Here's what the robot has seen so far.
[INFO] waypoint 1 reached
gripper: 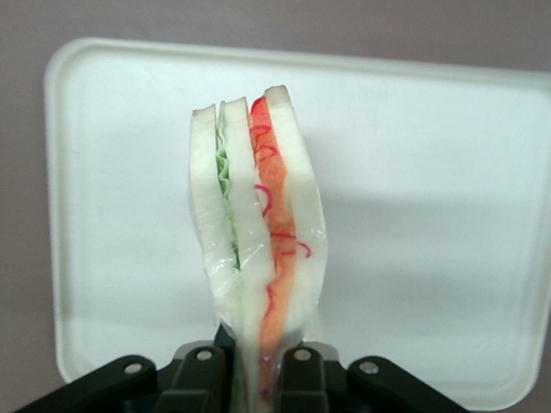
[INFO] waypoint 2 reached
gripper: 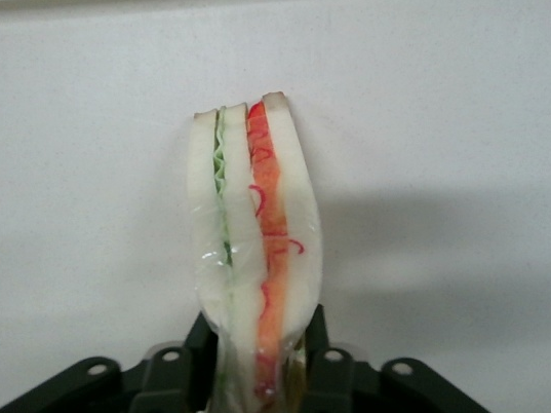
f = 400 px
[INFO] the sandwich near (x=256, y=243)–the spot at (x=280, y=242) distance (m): 0.009
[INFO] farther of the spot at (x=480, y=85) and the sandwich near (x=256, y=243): spot at (x=480, y=85)
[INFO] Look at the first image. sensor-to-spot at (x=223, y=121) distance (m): 0.150
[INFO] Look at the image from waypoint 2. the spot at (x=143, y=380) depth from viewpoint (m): 0.111
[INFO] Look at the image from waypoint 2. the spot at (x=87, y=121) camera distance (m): 0.204
